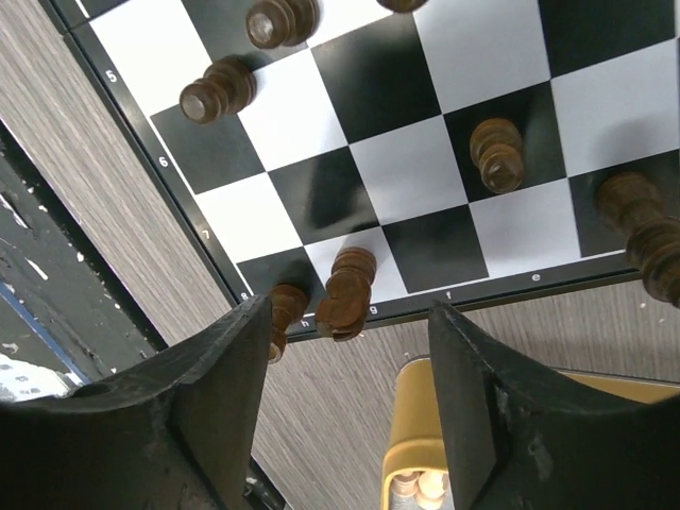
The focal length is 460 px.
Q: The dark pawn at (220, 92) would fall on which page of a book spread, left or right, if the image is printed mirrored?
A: Right
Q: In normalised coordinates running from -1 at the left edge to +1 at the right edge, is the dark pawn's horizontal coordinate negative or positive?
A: Negative
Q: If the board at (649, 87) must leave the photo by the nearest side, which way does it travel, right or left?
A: Right
